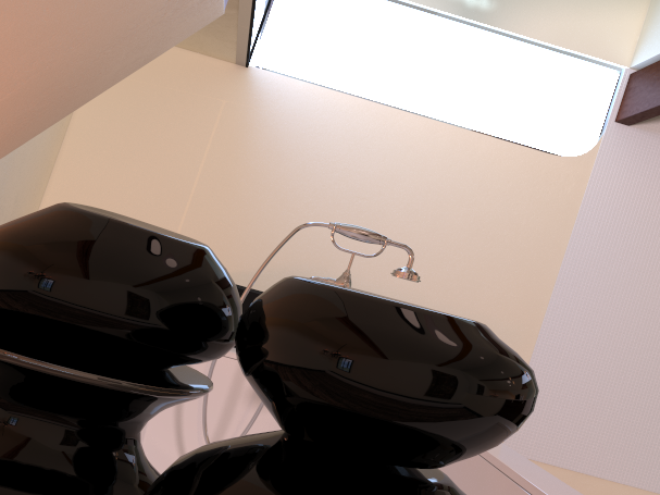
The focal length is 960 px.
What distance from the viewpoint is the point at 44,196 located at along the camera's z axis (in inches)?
201

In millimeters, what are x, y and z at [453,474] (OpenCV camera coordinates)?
(242, 444, 1886)

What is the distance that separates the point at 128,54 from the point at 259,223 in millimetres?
2690

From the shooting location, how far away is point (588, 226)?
543cm

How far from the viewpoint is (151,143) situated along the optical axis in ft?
17.0

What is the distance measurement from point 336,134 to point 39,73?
3.16 meters

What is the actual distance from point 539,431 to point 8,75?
13.2ft

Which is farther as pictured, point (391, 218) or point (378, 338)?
point (391, 218)

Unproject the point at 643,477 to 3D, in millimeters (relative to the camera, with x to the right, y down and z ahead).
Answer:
(1764, 1293, 5457)

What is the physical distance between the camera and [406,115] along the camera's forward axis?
5.34 meters

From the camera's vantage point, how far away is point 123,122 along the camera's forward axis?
5167 millimetres

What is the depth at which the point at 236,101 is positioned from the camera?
5240mm

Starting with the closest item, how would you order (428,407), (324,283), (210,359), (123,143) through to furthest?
(428,407) → (324,283) → (210,359) → (123,143)

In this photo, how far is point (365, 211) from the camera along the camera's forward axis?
17.4 ft

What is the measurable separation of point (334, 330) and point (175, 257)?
0.09 metres

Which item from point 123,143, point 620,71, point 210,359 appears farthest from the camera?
point 620,71

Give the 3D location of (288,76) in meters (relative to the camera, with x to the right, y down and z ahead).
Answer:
(-0.23, -0.94, 5.30)

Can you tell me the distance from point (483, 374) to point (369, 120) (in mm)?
5039

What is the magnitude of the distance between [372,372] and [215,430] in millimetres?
1999

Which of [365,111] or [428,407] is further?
[365,111]

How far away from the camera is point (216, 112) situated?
17.1ft

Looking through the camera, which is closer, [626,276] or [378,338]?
[378,338]

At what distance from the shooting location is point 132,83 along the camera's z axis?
5.18 meters
